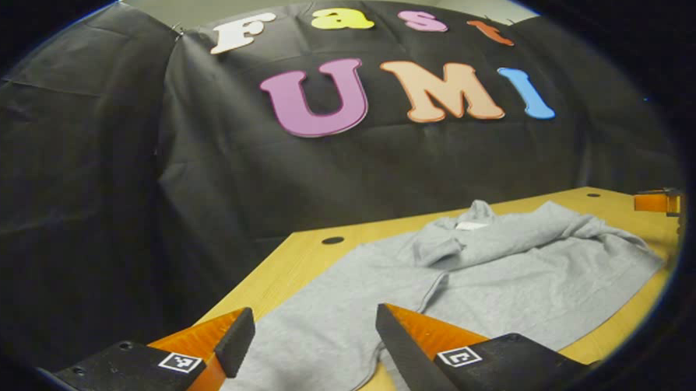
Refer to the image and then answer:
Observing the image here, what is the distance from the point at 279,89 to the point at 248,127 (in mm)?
156

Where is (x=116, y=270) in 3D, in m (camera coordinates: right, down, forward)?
(-0.576, 0.204, 0.393)

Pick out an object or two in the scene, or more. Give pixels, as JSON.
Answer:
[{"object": "grey sweatshirt", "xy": [476, 281]}, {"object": "white tag", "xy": [469, 225]}]

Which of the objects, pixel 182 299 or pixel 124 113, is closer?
pixel 124 113

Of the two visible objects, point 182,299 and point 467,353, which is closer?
point 467,353

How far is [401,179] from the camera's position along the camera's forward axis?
698 mm

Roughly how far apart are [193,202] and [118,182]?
0.257 m

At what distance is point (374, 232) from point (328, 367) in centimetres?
45.8

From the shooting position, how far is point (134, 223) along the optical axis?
0.496m

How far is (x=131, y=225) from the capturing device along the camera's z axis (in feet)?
1.585

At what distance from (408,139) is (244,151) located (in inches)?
18.50

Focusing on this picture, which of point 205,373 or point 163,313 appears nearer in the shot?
point 205,373

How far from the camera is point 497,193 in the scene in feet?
2.312

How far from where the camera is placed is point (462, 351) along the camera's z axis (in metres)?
0.071

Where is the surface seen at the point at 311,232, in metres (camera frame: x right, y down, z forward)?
(-0.099, 0.115, 0.676)

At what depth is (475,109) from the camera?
668 millimetres

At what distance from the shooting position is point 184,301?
64.2 centimetres

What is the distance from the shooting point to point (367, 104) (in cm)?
66.5
